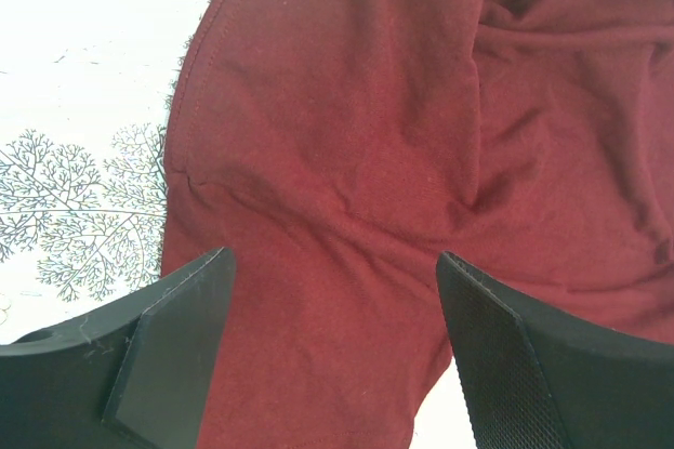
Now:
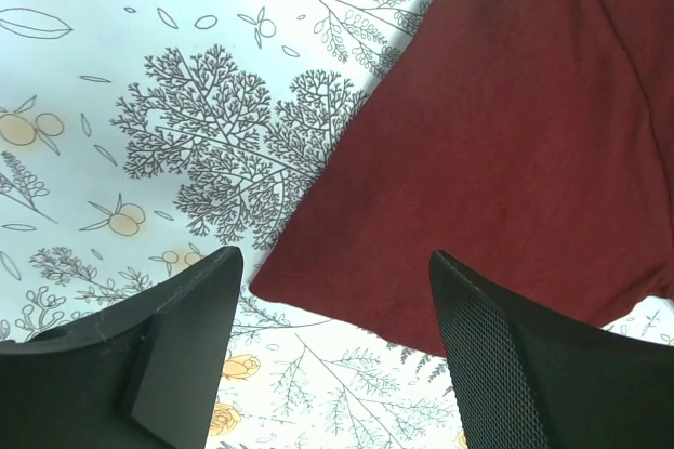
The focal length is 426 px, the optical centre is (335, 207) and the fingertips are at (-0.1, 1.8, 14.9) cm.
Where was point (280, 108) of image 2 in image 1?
[108, 165]
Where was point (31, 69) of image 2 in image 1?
out of view
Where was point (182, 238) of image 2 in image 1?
[56, 309]
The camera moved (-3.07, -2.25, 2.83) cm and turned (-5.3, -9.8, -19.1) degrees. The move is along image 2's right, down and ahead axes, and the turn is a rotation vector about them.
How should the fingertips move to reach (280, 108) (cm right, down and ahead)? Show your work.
In image 1: (108, 165)
Lens distortion: small
Without the rotation = (108, 165) rotated by (5.3, 9.8, 19.1) degrees = (220, 72)
Disparity in x = 220 - 280 = -60 px
Pixels from centre = 220 - 335 = -115 px
Depth = (focal length * move right - pixels from centre * move ahead) / disparity = (426 * (-3.07) - (-115) * 2.83) / (-60) = (-1307.82 - (-325.45)) / (-60) = -982.37 / (-60) = 16.4 cm
Right of the camera = (x - centre x) * depth / focal length = (280 - 335) * 16.4 / 426 = -2.1 cm
Down from the camera = (y - centre y) * depth / focal length = (108 - 207) * 16.4 / 426 = -3.8 cm
Offset = (right, down, depth) - fingertips = (-2.1, -3.8, 16.4) - (-0.1, 1.8, 14.9) = (-2.0, -5.6, 1.5) cm
Between the fingers? no
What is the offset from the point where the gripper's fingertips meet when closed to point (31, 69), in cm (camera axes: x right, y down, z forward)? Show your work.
In image 1: out of view, so can't triangulate
Depth ~ 13.6 cm
Right of the camera ~ -9.9 cm
Down from the camera ~ -4.5 cm
Offset = (right, down, depth) - fingertips = (-9.9, -4.5, 13.6) - (-0.1, 1.8, 14.9) = (-9.8, -6.3, -1.3) cm
Between the fingers? no
